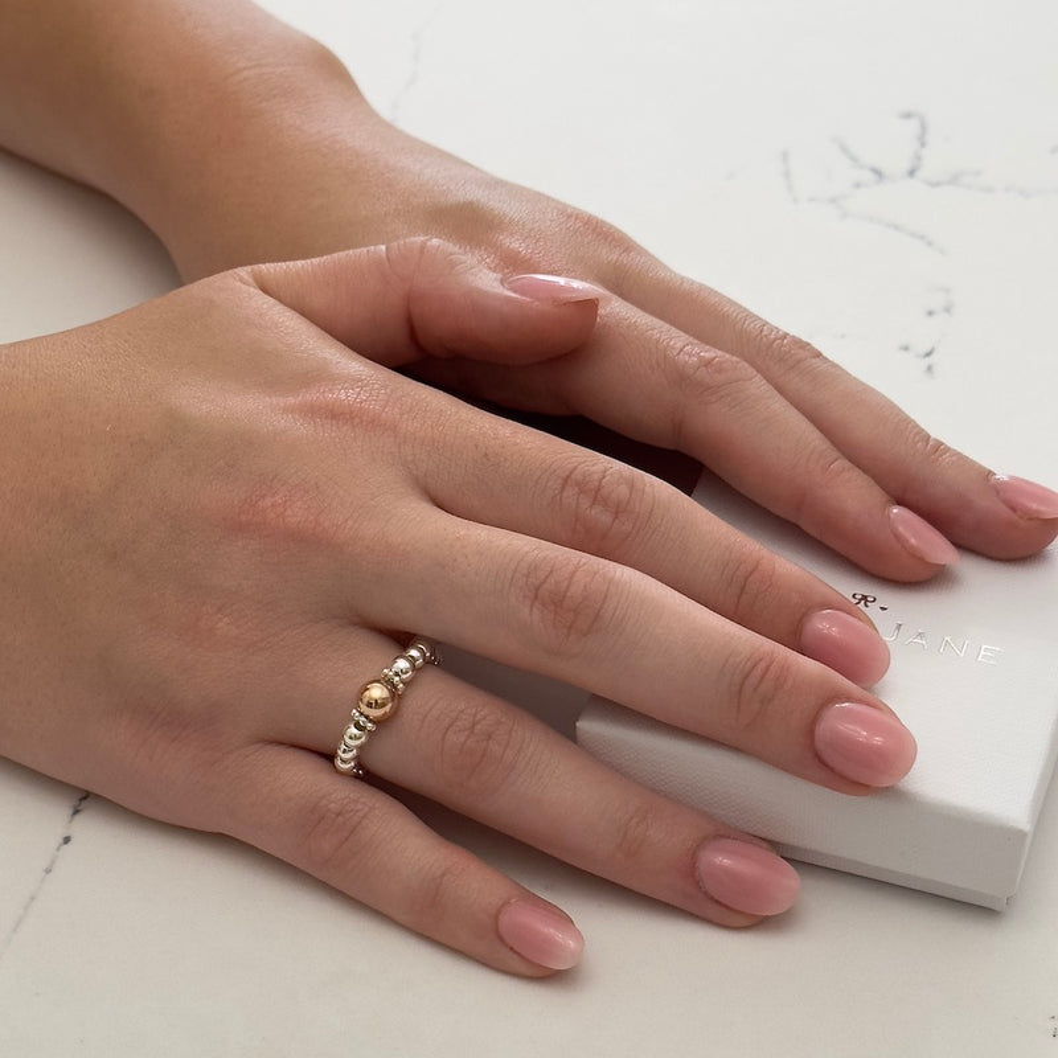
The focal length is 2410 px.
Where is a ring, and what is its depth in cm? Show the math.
Position in the image: (381, 702)
Edges: (336, 767), (425, 639)
Size in the image = √((425 − 336)² + (767 − 639)²) = 156 px
True size ≈ 1.9 cm
Distance from the camera = focal length × true size ÷ size in the image = 2410 × 1.9 ÷ 156 = 29.4 cm
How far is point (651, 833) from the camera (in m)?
0.287
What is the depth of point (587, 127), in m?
0.414
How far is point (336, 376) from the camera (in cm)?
31.0
